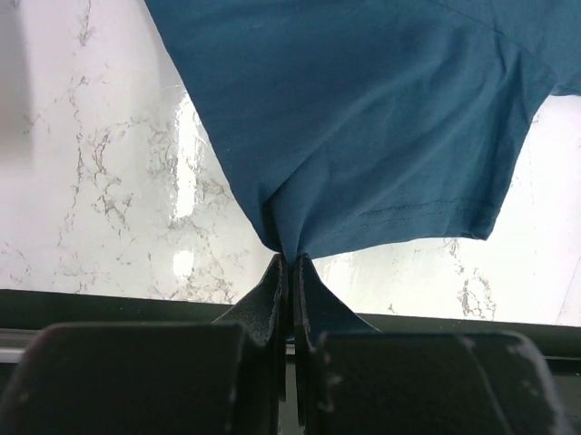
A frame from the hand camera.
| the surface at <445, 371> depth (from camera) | 3.1cm. |
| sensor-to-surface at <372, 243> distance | 21.5cm. |
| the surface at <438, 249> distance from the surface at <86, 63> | 22.4cm. |
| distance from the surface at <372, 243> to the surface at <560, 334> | 17.1cm. |
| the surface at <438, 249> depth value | 22.6cm. |
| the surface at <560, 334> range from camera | 25.9cm. |
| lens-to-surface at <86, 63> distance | 17.5cm. |
